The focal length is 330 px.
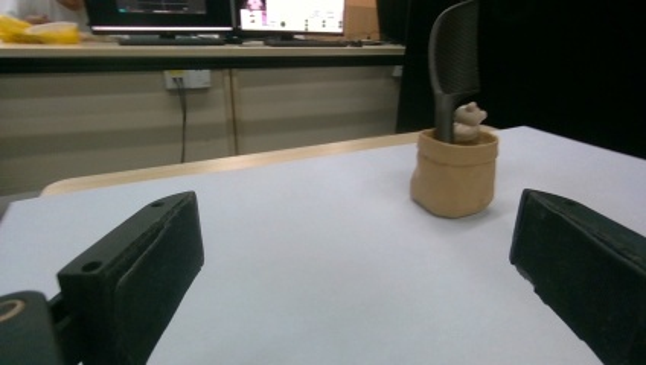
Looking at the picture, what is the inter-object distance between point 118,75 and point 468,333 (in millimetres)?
1396

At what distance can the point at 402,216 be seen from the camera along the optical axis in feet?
1.086

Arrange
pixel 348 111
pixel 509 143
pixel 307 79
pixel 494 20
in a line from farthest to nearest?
1. pixel 348 111
2. pixel 307 79
3. pixel 494 20
4. pixel 509 143

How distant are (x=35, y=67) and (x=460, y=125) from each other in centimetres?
137.1

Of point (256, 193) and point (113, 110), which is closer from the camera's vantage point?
point (256, 193)

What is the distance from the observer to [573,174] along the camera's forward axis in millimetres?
444

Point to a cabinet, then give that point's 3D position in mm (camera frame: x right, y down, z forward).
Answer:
(229,107), at (-402, -326, 1434)

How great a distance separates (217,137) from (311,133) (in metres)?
0.475

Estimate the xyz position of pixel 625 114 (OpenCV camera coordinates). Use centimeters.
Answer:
(77.6, -17.2, 83.7)

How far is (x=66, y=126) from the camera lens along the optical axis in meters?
1.200

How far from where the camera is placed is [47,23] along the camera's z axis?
1326 mm

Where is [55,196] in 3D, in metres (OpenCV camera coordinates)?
(-0.275, 0.016, 0.338)

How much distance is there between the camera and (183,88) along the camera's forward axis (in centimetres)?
131.0

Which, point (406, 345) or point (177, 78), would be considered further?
point (177, 78)

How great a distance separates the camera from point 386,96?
181.2 centimetres

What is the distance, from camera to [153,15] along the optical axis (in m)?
1.456

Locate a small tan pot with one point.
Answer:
(454,174)

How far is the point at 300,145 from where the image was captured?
1.696 metres
